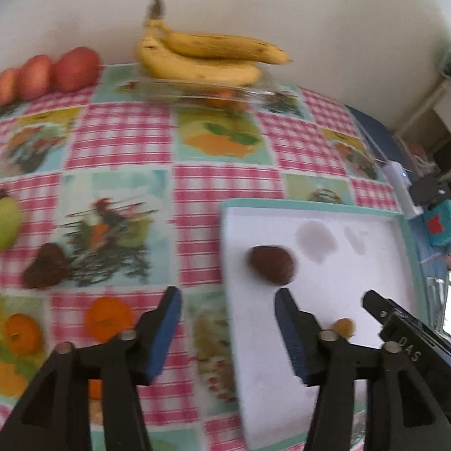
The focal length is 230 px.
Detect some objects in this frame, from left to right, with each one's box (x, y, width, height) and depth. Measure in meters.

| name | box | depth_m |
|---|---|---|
| brown fruit | [22, 243, 48, 46] | 0.137 |
| orange fruit | [84, 297, 50, 46] | 0.134 |
| yellow banana | [136, 29, 126, 57] | 0.195 |
| clear plastic container | [136, 65, 142, 45] | 0.218 |
| yellow banana | [149, 19, 141, 45] | 0.215 |
| orange fruit | [204, 89, 30, 20] | 0.242 |
| white tray | [221, 199, 205, 251] | 0.257 |
| brown fruit | [248, 245, 48, 41] | 0.187 |
| brown fruit | [331, 318, 25, 21] | 0.183 |

